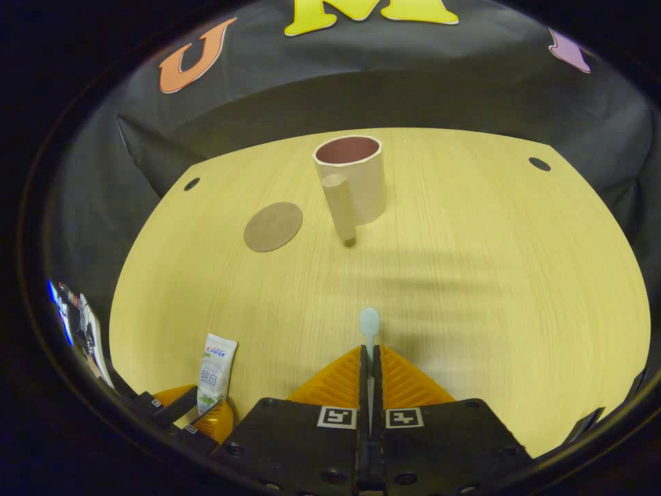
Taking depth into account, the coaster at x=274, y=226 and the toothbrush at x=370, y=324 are 22 cm apart.
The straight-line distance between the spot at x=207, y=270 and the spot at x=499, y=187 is 46 cm.
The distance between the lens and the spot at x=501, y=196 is 26 cm.
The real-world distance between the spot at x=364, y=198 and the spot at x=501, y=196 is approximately 21 cm.
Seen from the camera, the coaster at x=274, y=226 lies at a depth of 32 cm.
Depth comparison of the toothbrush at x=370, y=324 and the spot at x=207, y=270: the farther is the spot at x=207, y=270.
